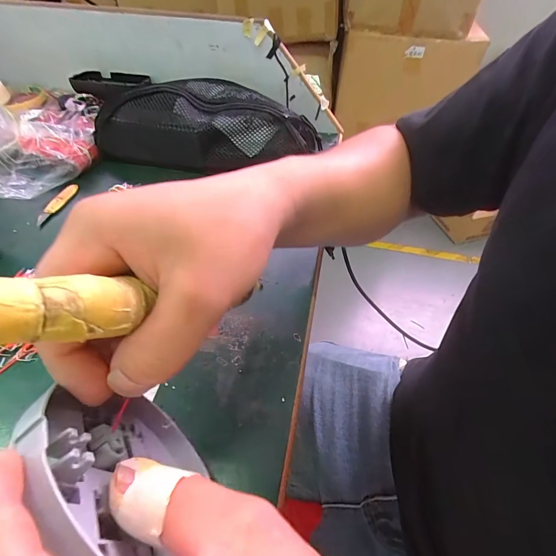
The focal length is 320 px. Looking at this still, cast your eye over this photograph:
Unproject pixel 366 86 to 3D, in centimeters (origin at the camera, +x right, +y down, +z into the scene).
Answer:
(30.0, -65.1, 109.8)

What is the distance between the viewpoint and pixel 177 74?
0.476 m

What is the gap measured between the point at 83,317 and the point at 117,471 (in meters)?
0.064

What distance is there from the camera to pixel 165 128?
392mm

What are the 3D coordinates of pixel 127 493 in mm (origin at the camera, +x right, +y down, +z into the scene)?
(-54, 77, 116)

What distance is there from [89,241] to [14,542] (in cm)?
9.1

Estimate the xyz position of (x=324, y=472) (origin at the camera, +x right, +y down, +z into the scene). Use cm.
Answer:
(5.2, 21.9, 36.4)

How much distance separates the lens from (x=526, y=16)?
1.066 m

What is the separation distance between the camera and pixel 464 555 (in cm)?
22.4

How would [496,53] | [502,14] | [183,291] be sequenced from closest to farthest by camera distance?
[183,291] < [502,14] < [496,53]

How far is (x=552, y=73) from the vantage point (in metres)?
0.191

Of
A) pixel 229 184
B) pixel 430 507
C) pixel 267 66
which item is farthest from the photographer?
pixel 267 66

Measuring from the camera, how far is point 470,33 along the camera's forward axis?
1.017 m

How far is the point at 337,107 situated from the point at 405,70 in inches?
9.56

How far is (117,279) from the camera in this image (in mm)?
126

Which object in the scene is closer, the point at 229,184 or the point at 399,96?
the point at 229,184

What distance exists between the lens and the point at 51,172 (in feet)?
1.280

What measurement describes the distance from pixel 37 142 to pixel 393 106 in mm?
1140

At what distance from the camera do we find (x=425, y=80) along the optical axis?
109.8 centimetres

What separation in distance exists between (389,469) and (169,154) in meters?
0.434

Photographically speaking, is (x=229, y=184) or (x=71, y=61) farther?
(x=71, y=61)

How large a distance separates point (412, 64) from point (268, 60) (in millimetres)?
873
